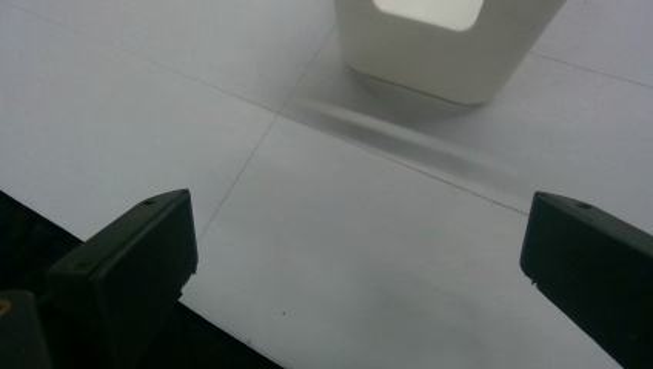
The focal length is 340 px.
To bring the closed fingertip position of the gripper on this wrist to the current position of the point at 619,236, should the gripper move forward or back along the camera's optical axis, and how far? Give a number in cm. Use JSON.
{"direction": "back", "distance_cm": 4.6}

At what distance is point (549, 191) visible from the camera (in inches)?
6.32

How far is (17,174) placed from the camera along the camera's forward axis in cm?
19.4

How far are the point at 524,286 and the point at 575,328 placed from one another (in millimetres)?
24

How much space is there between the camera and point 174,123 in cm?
19.6

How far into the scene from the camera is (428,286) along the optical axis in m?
0.15

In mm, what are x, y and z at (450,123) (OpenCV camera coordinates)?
(66, -32, 178)

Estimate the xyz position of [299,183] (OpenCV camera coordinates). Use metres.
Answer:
(-0.014, 0.000, 0.175)

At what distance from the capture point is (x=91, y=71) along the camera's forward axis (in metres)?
0.22

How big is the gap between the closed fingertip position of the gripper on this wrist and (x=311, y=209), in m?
0.06

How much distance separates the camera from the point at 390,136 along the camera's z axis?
7.03 inches

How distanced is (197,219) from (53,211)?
0.09 meters

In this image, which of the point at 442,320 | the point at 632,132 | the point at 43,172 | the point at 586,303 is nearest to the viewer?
the point at 586,303

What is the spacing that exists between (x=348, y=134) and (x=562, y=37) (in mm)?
136

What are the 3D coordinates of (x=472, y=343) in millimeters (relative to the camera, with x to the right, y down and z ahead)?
(62, 68, 142)

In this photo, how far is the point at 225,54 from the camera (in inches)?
8.26

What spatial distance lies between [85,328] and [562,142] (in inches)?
7.92

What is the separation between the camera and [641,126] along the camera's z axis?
167 mm

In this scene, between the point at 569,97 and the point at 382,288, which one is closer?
the point at 382,288

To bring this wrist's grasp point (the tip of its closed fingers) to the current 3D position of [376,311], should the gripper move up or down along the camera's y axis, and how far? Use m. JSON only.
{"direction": "down", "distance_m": 0.051}

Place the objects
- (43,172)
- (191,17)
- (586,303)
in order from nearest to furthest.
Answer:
(586,303), (43,172), (191,17)

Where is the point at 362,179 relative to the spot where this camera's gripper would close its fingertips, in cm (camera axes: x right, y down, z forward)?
(1.0, -0.9, 6.0)

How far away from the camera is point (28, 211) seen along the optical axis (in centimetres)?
18.5

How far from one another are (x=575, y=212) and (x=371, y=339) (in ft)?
0.33

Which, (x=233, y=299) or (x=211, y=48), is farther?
(x=211, y=48)

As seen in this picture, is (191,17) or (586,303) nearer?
(586,303)

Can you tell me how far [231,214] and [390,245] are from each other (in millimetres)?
81
